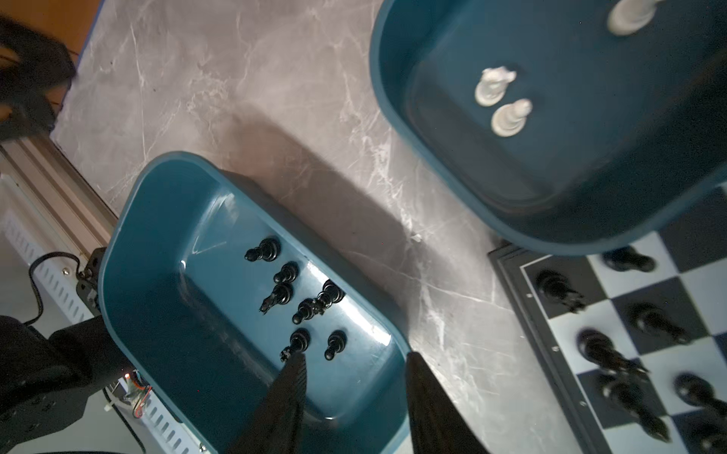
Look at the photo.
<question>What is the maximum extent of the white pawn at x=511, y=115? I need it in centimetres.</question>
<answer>About 2.8 centimetres</answer>
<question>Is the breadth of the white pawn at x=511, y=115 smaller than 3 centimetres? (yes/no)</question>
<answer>Yes</answer>
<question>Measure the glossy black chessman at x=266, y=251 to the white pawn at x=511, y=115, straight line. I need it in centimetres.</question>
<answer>About 20.6 centimetres</answer>
